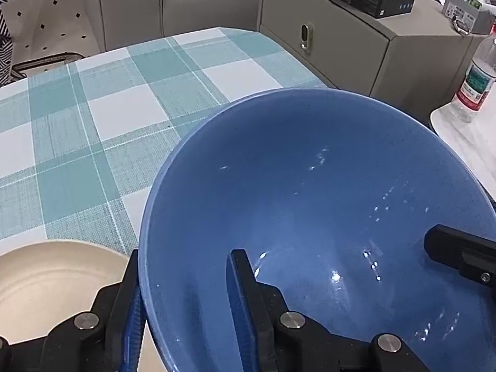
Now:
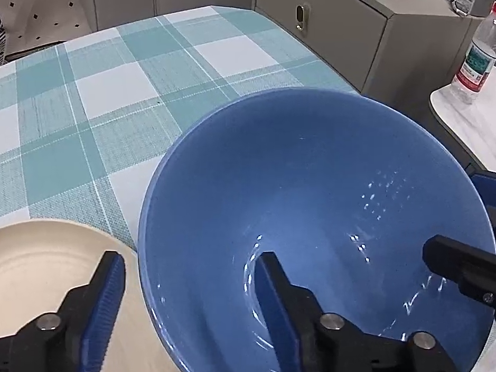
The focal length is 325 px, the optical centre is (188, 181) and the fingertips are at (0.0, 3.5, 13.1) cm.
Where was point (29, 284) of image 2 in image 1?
[49, 300]
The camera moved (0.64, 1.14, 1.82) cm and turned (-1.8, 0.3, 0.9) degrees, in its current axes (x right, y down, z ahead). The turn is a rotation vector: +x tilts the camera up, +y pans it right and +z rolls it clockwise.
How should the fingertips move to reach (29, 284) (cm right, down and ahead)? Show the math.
Same point in image 1: (49, 300)
Lens distortion: too large to triangulate
Depth ≈ 20.2 cm
Right of the camera ≈ -11.3 cm
Down from the camera ≈ 7.3 cm
Offset = (right, down, depth) - fingertips = (-11.3, 7.3, 20.2) - (0.0, 3.5, 13.1) = (-11.3, 3.8, 7.1) cm
Between the fingers? no
